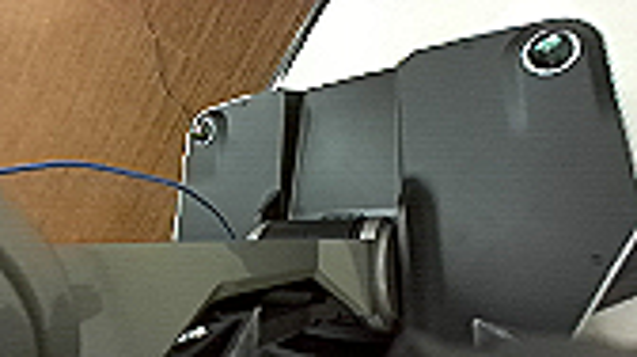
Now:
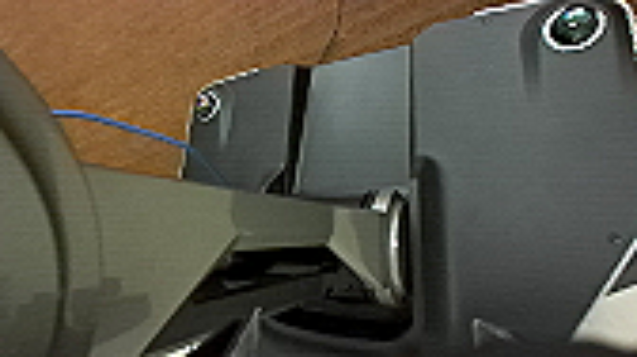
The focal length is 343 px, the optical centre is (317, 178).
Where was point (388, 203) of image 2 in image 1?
[377, 228]
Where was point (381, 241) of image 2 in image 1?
[369, 267]
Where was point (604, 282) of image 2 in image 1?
[591, 300]
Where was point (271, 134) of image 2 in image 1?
[265, 159]
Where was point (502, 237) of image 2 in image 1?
[488, 258]
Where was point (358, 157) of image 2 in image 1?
[349, 179]
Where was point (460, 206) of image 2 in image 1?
[447, 228]
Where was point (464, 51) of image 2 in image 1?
[447, 75]
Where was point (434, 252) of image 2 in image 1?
[422, 274]
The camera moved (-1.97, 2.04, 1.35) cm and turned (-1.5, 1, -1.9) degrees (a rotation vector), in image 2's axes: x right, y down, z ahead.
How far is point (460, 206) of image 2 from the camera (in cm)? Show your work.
Match in image 1: (447, 228)
Lens distortion: small
With the camera's turn undone = (447, 228) rotated by (1.5, -1, 1.9) degrees = (438, 223)
Shift in x = 438 - 460 = -22 px
Pixels from centre = 438 - 317 = 121 px
Depth = (focal length × move right - pixels from centre × move ahead) / shift = (343 × (-1.97) - 121 × 1.35) / (-22) = (-675.71 - 163.35) / (-22) = -839.06 / (-22) = 38.1 cm
